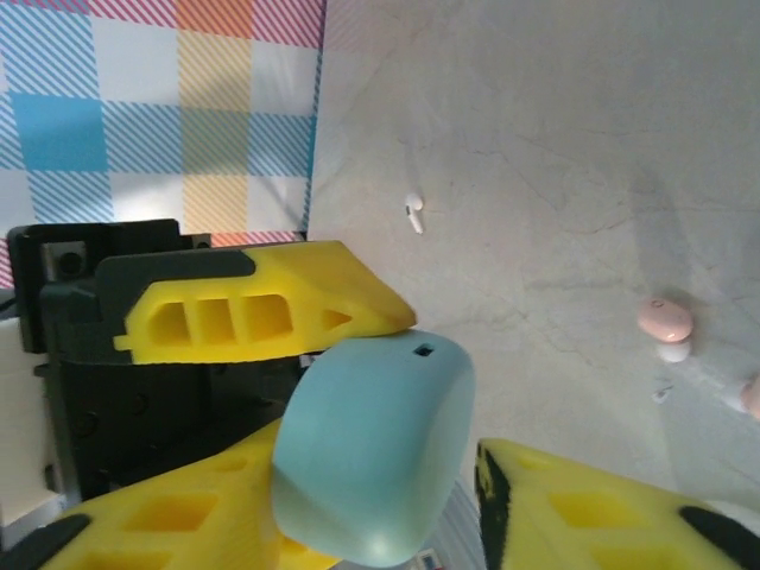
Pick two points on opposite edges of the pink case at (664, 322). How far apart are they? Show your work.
True size ≈ 1.6 cm
Edges: (656, 339), (674, 304)
Size in the image = √((674 - 656)² + (339 - 304)²) = 39 px
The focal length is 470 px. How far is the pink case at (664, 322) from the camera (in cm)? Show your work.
Distance from the camera = focal length × true size / size in the image = 470 × 1.6 / 39 = 19.3 cm
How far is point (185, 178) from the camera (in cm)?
62.8
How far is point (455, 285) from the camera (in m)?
0.34
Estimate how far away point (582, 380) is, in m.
0.24
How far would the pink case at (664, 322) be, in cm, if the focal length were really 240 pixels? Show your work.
Distance from the camera = focal length × true size / size in the image = 240 × 1.6 / 39 = 9.8 cm
